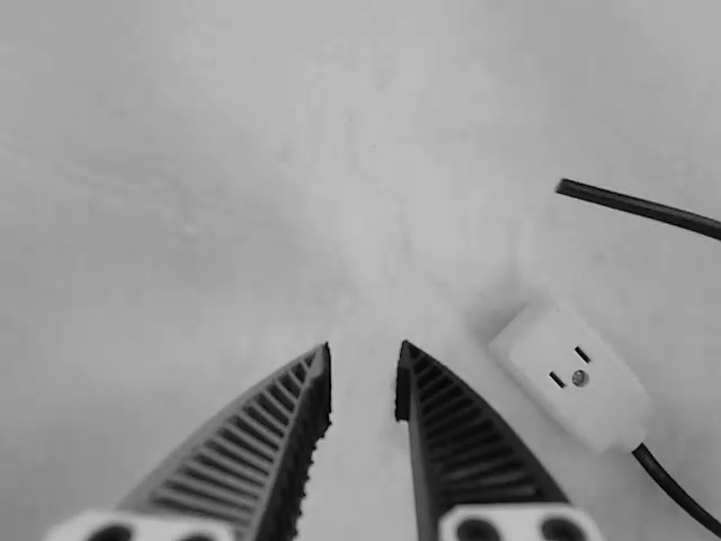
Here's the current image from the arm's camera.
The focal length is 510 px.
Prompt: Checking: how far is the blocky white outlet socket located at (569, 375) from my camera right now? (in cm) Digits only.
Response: 15.7

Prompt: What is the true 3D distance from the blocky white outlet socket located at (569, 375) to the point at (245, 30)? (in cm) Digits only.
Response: 15.4

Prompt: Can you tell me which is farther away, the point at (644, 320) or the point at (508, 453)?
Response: point at (644, 320)

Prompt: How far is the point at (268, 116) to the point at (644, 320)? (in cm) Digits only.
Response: 14.5

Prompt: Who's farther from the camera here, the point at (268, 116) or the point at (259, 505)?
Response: point at (268, 116)

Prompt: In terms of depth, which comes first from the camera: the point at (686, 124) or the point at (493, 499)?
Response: point at (493, 499)

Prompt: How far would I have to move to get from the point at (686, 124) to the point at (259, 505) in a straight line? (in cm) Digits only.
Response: 17.7

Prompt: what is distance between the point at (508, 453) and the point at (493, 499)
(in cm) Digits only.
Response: 1.2

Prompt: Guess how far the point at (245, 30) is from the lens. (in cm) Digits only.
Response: 17.5

